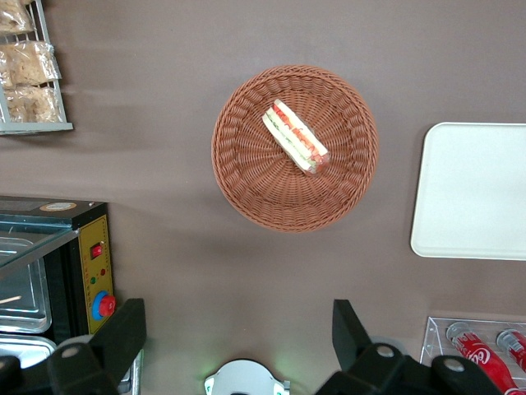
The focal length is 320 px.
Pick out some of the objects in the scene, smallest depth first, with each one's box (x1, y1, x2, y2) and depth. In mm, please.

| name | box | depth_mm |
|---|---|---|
| wrapped sandwich | [262, 100, 330, 175] | 520 |
| bagged bread | [0, 41, 60, 87] | 558 |
| black yellow toaster oven | [0, 196, 116, 344] | 562 |
| gray wire rack | [0, 0, 73, 136] | 564 |
| bagged bread | [4, 86, 62, 123] | 570 |
| metal tray | [0, 237, 52, 333] | 603 |
| metal tray | [0, 335, 57, 369] | 611 |
| brown wicker basket | [212, 65, 378, 232] | 619 |
| white rectangular tray | [411, 123, 526, 260] | 620 |
| red soda bottle | [446, 322, 526, 395] | 634 |
| clear plastic bin | [420, 317, 526, 388] | 693 |

